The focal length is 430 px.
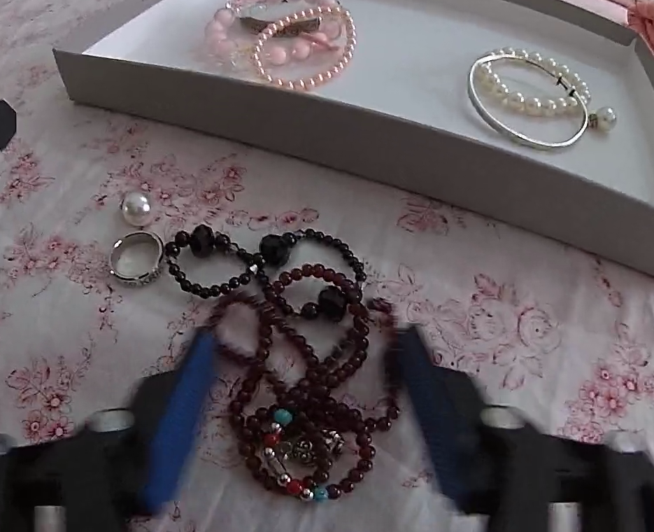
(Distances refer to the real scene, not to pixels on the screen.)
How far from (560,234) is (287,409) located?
117mm

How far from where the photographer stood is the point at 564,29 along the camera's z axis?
24.2 cm

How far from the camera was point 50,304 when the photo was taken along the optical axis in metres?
0.13

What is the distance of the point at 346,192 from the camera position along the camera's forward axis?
16.3 cm

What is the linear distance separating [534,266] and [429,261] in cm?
4.1

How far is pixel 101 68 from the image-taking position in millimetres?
167

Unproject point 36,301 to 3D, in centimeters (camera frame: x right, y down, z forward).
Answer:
(-10.6, 1.5, 13.2)

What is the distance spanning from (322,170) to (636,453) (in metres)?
0.15

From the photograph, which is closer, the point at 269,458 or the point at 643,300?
the point at 269,458

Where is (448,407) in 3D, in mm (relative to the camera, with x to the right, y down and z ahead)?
(25, 30, 84)

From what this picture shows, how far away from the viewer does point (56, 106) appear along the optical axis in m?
0.20

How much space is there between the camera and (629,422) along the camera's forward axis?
0.11 metres

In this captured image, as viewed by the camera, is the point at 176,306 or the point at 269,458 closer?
the point at 269,458

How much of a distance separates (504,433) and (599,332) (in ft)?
0.28

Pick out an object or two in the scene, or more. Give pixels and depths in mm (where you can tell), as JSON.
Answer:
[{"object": "silver ring", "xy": [136, 257]}, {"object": "grey tray", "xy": [379, 166], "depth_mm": 158}, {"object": "black bead bracelet", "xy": [238, 264]}, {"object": "loose pearl", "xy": [134, 208], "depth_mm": 146}, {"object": "silver bangle", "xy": [523, 140]}, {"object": "dark red bead string", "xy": [316, 390]}]

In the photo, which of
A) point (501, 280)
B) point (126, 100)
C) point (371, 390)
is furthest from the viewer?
point (126, 100)

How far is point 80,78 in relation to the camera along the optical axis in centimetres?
17.8

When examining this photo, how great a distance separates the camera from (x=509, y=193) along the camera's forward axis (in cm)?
14.2
